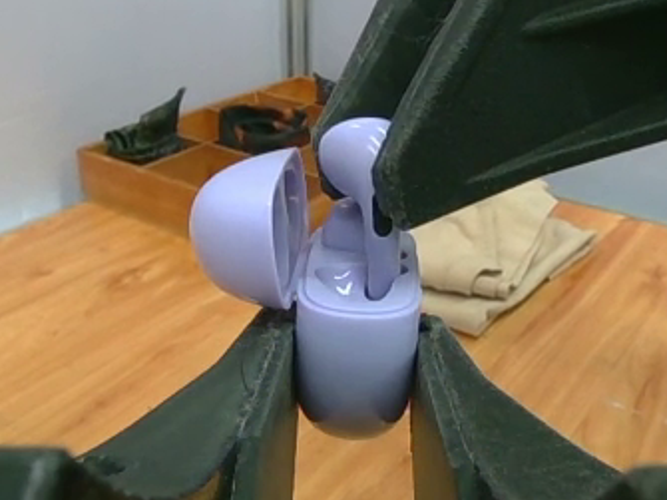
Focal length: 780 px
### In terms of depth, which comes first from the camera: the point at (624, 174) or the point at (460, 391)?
The point at (460, 391)

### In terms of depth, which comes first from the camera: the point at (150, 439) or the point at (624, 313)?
The point at (150, 439)

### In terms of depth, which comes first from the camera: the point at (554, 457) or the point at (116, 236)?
The point at (554, 457)

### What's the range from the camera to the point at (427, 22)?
14 cm

